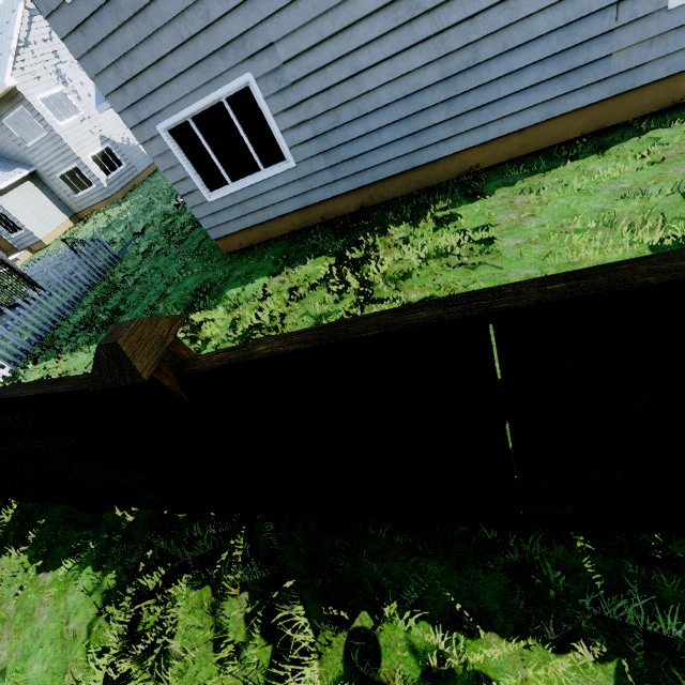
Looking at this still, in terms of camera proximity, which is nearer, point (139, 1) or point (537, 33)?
point (537, 33)

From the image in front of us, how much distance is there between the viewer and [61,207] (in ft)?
70.0

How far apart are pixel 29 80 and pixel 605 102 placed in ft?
82.9

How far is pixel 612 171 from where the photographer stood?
14.0ft

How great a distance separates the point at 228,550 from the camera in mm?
2961

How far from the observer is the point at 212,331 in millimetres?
5531

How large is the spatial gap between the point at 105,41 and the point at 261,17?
2.44 m

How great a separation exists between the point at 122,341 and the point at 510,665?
2.56m

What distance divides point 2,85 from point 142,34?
19.1 meters

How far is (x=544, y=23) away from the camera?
13.7 feet

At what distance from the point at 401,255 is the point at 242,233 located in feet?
12.6

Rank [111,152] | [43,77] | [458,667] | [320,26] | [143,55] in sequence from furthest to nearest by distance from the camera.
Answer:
[111,152] → [43,77] → [143,55] → [320,26] → [458,667]

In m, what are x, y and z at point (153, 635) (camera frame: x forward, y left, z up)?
(2.75, 1.52, -2.35)

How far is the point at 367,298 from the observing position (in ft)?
15.0

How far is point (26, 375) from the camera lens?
804 centimetres

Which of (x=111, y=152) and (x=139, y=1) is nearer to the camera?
(x=139, y=1)

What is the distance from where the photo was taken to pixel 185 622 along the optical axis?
2744mm

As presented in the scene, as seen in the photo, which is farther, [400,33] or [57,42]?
[57,42]

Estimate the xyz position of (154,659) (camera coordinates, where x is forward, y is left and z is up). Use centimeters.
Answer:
(265, 145, -246)

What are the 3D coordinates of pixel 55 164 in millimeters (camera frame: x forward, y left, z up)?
(19531, 16388, 10162)

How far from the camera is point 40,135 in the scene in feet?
60.4

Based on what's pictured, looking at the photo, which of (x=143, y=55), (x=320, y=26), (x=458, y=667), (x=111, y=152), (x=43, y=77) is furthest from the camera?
(x=111, y=152)

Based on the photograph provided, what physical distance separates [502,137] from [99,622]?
7.51 m
